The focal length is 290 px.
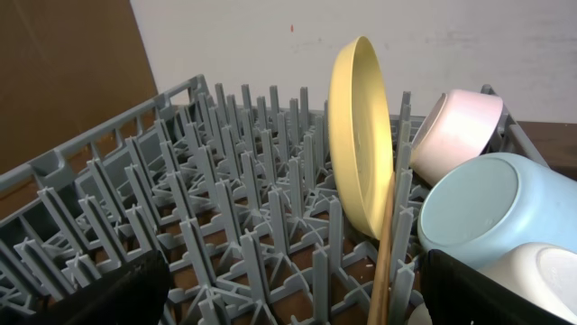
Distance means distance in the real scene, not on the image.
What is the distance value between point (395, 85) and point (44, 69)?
2.017 ft

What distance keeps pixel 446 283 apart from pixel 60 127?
2.052ft

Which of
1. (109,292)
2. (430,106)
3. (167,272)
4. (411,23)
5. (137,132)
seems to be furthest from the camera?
(430,106)

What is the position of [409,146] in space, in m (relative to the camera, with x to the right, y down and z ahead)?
(0.124, -0.016, 0.305)

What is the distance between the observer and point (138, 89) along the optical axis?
662 millimetres

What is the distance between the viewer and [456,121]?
0.297m

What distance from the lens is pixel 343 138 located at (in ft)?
0.667

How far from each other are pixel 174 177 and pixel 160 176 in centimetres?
15.9

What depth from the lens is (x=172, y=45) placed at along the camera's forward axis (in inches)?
25.37

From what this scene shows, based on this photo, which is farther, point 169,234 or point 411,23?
point 411,23

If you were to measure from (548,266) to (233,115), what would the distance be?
1.491ft

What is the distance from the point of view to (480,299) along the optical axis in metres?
0.067

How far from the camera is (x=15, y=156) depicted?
1.474 ft

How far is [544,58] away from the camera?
0.488 metres

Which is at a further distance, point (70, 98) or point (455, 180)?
point (70, 98)

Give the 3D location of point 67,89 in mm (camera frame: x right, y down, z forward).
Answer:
(-394, -127, 511)

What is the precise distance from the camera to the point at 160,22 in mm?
625

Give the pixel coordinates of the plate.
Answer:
[359,135]
